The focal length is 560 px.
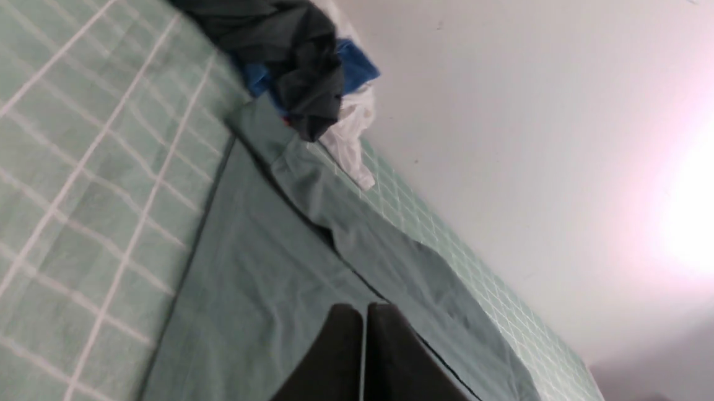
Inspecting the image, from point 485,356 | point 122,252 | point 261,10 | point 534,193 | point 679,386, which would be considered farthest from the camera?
point 679,386

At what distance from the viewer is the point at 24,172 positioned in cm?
29.2

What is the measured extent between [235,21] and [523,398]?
585 millimetres

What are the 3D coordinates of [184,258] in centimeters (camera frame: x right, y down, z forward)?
(-11.1, 3.7, 35.9)

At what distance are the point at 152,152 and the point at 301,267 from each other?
153mm

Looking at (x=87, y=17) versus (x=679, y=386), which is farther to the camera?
(x=679, y=386)

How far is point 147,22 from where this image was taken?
481 millimetres

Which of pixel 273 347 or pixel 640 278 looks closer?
pixel 273 347

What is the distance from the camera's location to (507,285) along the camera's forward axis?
1042mm

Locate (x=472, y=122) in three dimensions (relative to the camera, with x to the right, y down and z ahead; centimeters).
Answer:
(17.3, -11.7, 84.1)

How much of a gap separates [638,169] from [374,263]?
0.538 m

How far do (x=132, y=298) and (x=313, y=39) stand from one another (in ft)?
1.298

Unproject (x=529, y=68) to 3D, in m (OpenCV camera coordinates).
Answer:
(0.243, -0.186, 0.795)

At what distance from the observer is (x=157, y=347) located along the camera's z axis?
0.302m

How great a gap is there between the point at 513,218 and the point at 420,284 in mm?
350

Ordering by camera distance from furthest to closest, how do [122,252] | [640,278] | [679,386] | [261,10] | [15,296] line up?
[679,386] > [640,278] > [261,10] > [122,252] > [15,296]

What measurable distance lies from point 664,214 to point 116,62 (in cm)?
88.2

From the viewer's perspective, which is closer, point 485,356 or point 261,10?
point 261,10

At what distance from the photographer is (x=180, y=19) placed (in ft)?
1.768

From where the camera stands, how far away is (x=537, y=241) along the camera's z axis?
979mm

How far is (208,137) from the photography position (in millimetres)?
464

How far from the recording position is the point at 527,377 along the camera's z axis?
795mm

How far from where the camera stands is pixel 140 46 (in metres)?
0.452
